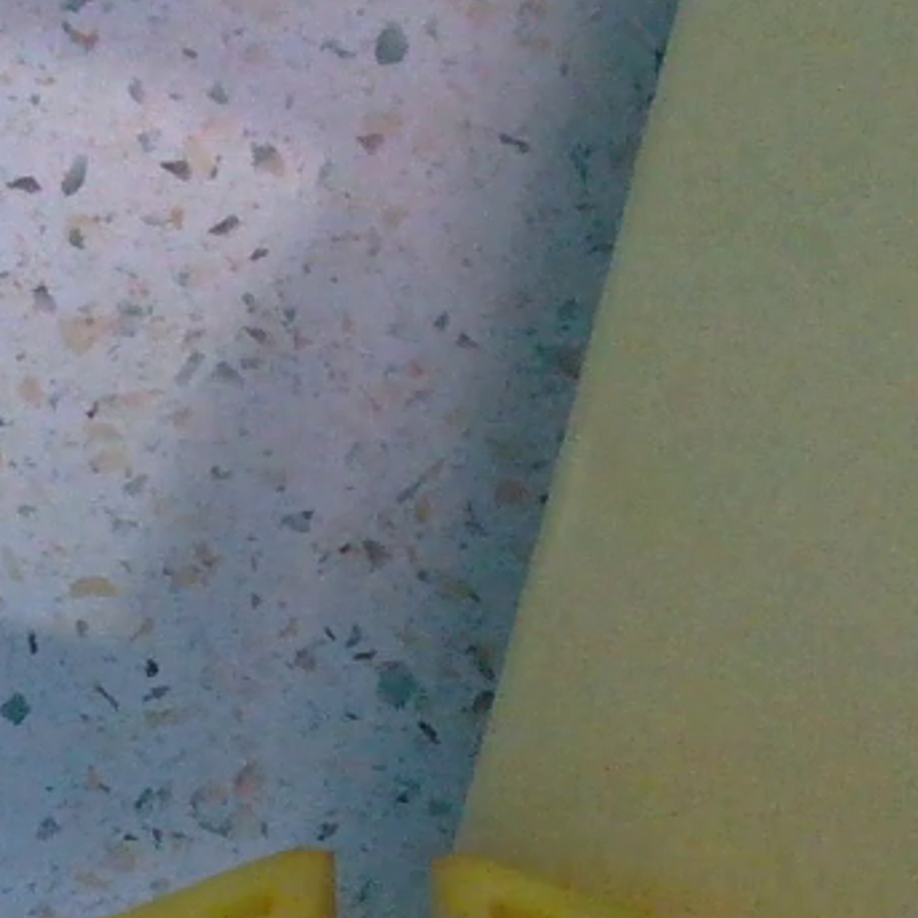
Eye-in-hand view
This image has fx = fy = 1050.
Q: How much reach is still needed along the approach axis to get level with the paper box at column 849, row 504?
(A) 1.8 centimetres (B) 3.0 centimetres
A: (A)
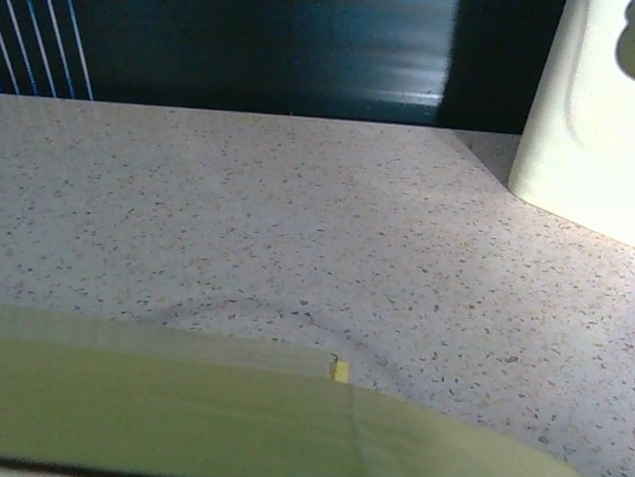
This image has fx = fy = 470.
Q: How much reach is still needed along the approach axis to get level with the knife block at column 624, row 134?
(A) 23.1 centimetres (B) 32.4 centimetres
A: (A)
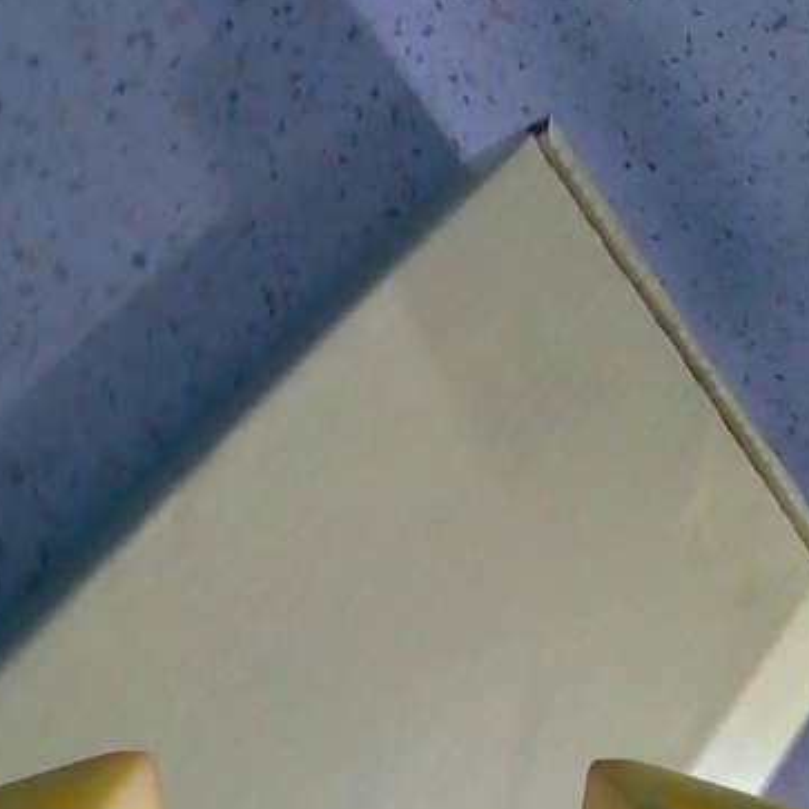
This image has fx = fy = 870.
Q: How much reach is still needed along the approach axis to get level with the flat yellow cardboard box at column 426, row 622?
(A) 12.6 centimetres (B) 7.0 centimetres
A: (B)
